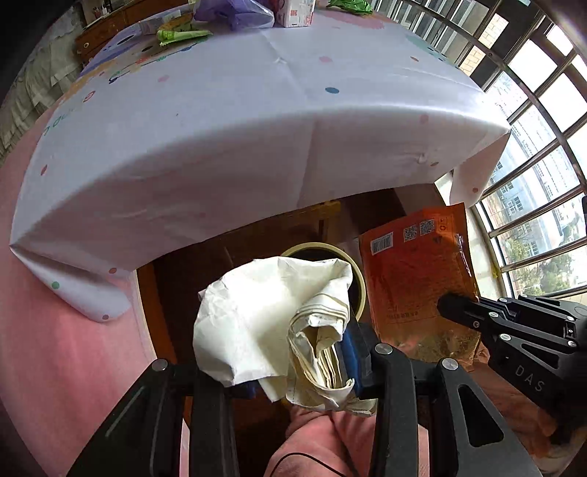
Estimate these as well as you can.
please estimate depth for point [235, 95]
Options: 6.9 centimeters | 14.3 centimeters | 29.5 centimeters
14.3 centimeters

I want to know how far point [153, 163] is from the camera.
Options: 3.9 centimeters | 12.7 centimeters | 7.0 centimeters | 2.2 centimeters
12.7 centimeters

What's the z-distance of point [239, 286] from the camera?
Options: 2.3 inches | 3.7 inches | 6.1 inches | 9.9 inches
3.7 inches

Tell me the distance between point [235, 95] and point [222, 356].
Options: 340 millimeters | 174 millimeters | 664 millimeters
174 millimeters

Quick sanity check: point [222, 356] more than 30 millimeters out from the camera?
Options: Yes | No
Yes

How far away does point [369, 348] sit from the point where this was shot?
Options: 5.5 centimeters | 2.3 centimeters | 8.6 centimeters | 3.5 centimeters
8.6 centimeters

